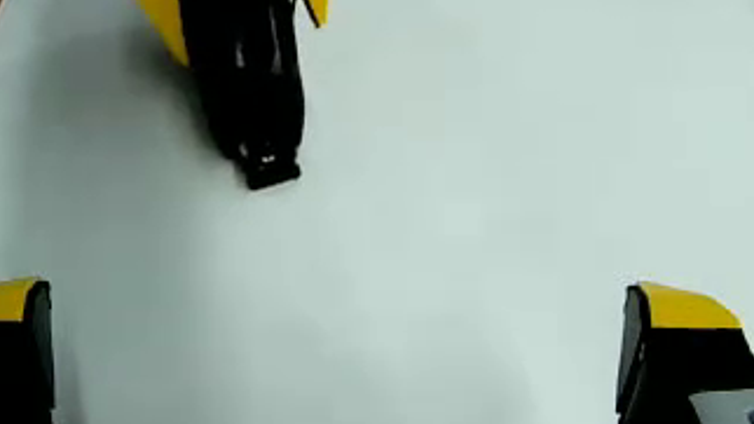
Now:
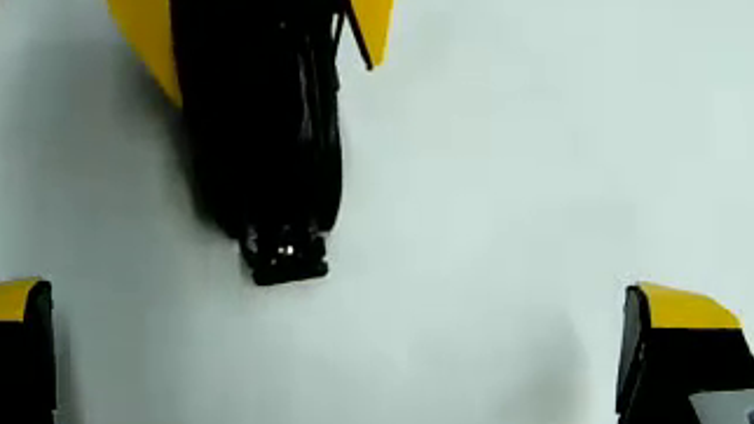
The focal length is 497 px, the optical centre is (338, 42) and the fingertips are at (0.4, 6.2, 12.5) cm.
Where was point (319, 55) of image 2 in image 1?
[281, 15]
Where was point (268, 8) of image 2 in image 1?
out of view
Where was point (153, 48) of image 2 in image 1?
[166, 20]
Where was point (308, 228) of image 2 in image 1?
[285, 142]
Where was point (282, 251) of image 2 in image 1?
[266, 160]
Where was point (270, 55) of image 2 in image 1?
[250, 11]
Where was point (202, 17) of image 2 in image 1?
out of view
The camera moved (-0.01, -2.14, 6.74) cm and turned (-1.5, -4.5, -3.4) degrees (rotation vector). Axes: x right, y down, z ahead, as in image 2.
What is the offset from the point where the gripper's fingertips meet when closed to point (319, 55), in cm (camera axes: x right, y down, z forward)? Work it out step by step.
Match in image 1: (281, 15)
Lens distortion: small
With the camera's turn undone = (281, 15) rotated by (1.5, 4.5, 3.4) degrees = (322, 0)
Disparity in y = 0 - 55 = -55 px
Pixels from centre = 0 - 42 = -42 px
Depth = (focal length * move down - pixels from centre * move ahead) / disparity = (497 * (-2.14) - (-42) * 6.74) / (-55) = (-1063.58 - (-283.08)) / (-55) = -780.5 / (-55) = 14.2 cm
Right of the camera = (x - centre x) * depth / focal length = (319 - 338) * 14.2 / 497 = -0.5 cm
Down from the camera = (y - centre y) * depth / focal length = (55 - 42) * 14.2 / 497 = 0.4 cm
Offset = (right, down, depth) - fingertips = (-0.5, 0.4, 14.2) - (0.4, 6.2, 12.5) = (-0.9, -5.8, 1.7) cm
Would closing now pinch that exact spot? no
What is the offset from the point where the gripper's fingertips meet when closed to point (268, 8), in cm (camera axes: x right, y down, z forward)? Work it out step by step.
Match in image 1: out of view, so can't triangulate
Estimated depth: about 13.2 cm
Right of the camera = (x - centre x) * depth / focal length = (268 - 338) * 13.2 / 497 = -1.9 cm
Down from the camera = (y - centre y) * depth / focal length = (8 - 42) * 13.2 / 497 = -0.9 cm
Offset = (right, down, depth) - fingertips = (-1.9, -0.9, 13.2) - (0.4, 6.2, 12.5) = (-2.3, -7.1, 0.7) cm
Would closing now pinch that exact spot? no
